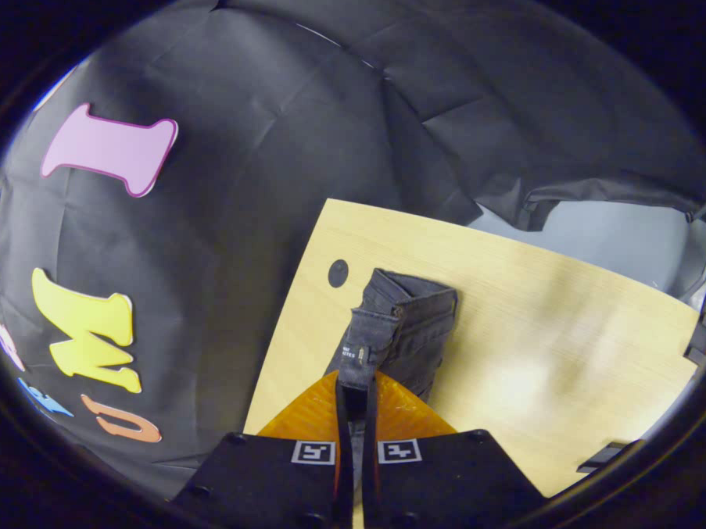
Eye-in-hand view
From the lens, pixel [388, 290] is about 15 inches away.
From the lens, pixel [466, 399] is about 10 inches away.
From the lens, pixel [290, 379] is about 21 inches away.
From the lens, pixel [148, 353] is about 16 inches away.
From the lens, pixel [180, 291] is about 17 inches away.
